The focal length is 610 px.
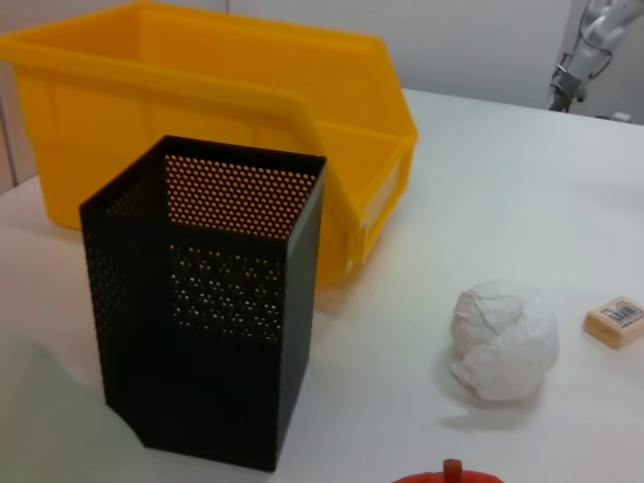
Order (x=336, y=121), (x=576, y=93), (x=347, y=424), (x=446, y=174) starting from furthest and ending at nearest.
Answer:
(x=576, y=93), (x=446, y=174), (x=336, y=121), (x=347, y=424)

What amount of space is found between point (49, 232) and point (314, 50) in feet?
0.671

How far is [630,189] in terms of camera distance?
501 millimetres

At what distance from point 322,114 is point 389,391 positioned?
8.19 inches

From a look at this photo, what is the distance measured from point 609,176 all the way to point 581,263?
16.0cm

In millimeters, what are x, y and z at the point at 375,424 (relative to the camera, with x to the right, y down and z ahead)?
(27, 79, 270)

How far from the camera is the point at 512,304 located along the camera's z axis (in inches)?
11.28

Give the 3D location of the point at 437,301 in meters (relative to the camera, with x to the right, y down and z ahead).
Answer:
(0.070, 0.033, 0.352)

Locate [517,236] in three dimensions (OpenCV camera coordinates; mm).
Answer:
(139, -5, 423)

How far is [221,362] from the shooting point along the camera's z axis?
22.4 centimetres

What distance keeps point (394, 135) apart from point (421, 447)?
21.9 centimetres

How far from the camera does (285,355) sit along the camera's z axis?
22.6cm

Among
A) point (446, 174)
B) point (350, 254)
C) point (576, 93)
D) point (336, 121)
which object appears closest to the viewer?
point (350, 254)

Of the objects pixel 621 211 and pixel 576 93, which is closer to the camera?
pixel 621 211

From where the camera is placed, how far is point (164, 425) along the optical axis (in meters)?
0.246

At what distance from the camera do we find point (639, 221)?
17.87 inches

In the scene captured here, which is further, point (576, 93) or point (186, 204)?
point (576, 93)

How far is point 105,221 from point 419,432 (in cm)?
15.8

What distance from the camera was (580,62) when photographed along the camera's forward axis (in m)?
1.698

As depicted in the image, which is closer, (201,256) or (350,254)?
(201,256)

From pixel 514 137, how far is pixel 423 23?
0.675ft

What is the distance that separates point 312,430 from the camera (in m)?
0.265

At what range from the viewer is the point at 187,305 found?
214 millimetres
